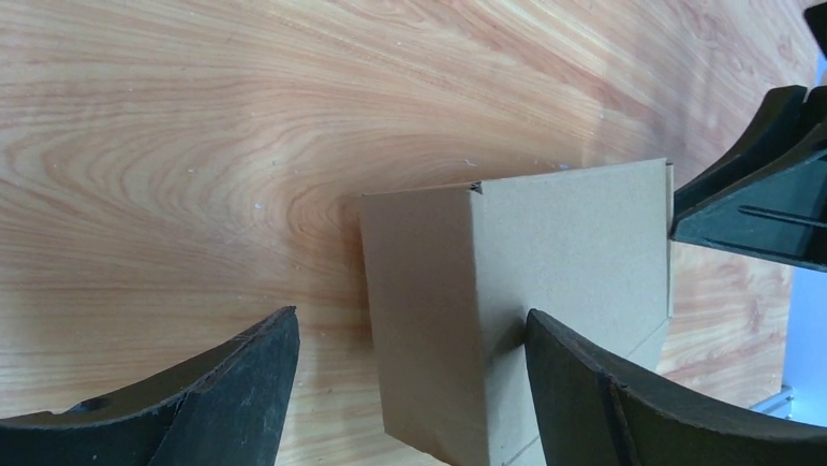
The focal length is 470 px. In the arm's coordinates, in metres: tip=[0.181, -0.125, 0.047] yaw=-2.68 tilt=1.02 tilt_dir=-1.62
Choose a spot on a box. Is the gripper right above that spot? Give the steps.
Box: at (552, 258)
Going straight down, the gripper lands at: (410, 316)
Error right in the image ≈ 0.048 m
Error up in the image ≈ 0.018 m
Image right, in the arm's axes = (cos(yaw), sin(yaw)) = (cos(-2.68), sin(-2.68)) = (-0.895, -0.445)
Image up, in the arm's axes = (-sin(yaw), cos(yaw)) = (0.445, -0.895)
Move = error right × image right + error up × image up = 0.048 × (-0.895, -0.445) + 0.018 × (0.445, -0.895) = (-0.035, -0.037) m
New position = tip + move = (0.181, -0.125) + (-0.035, -0.037) = (0.146, -0.162) m
Length of the move = √((-0.035)² + (-0.037)²) = 0.051 m
Lined up (within 0.02 m)? 0.051 ≥ 0.02, so no
